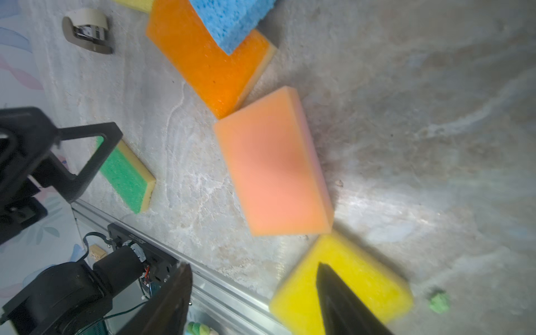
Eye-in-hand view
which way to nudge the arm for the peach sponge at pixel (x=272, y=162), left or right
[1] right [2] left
[1] right
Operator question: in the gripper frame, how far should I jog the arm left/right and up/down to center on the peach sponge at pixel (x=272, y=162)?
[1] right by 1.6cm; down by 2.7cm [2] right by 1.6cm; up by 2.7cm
[2] right by 1.6cm; up by 2.7cm
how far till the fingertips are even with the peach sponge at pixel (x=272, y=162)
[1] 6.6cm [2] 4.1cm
[1] 6.6cm
